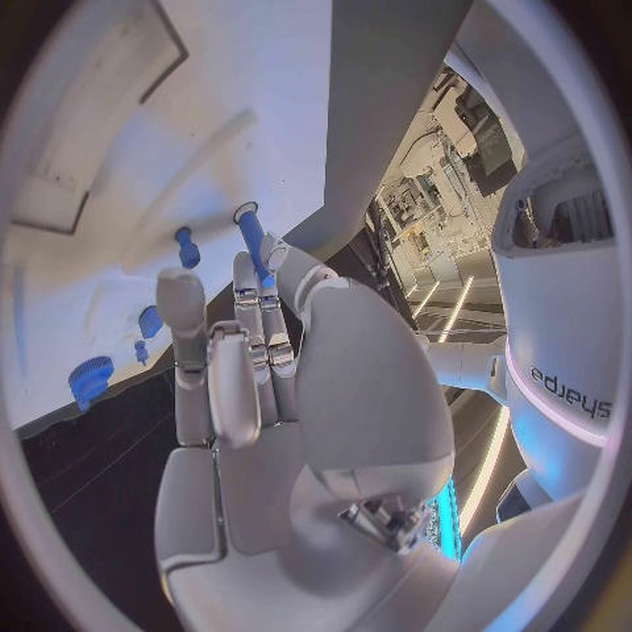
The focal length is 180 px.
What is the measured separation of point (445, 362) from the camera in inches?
13.88

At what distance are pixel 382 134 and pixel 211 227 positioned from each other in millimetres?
197

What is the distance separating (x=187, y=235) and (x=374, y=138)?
20.1 centimetres

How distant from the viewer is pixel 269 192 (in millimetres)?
136

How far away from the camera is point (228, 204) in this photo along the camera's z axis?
0.113m

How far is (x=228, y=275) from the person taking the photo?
21.6 centimetres

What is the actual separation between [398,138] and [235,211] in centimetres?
22.3

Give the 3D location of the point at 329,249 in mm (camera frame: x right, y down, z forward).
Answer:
(61, -162, 532)

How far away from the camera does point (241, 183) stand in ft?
0.347

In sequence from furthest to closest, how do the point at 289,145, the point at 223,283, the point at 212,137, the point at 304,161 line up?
the point at 223,283
the point at 304,161
the point at 289,145
the point at 212,137

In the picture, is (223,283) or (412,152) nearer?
(223,283)

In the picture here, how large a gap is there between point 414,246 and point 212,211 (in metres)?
3.823

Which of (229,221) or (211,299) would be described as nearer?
(229,221)

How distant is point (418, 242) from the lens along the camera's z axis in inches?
122.41

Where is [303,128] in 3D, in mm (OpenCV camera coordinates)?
(-4, -104, 98)

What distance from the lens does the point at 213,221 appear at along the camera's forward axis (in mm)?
115

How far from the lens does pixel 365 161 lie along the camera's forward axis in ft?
0.622
